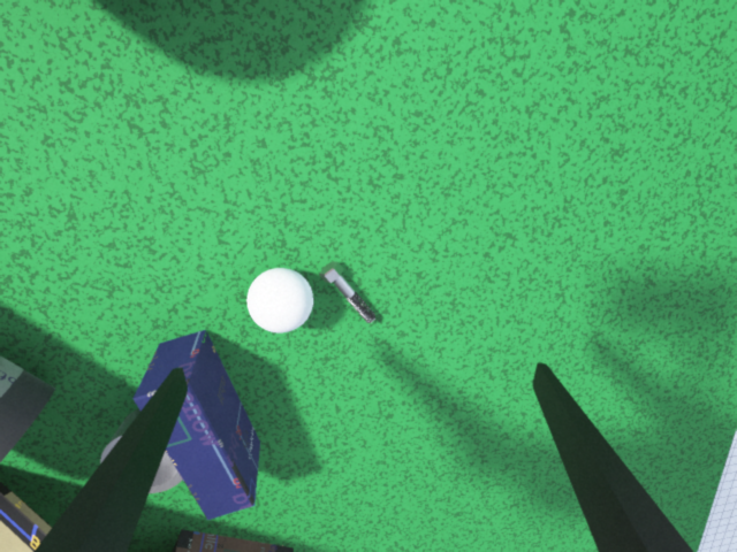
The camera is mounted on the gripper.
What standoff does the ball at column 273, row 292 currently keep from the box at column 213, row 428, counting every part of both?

Roughly 3 centimeters.

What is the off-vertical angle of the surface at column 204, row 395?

Roughly 0 deg.

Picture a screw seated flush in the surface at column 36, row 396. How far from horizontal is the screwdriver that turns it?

Roughly 9 deg.

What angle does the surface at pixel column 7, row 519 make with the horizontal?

Roughly 32 deg.

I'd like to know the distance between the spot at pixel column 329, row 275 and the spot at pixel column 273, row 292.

Roughly 3 centimeters.

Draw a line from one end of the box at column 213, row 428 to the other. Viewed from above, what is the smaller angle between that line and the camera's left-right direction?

Roughly 76 deg.

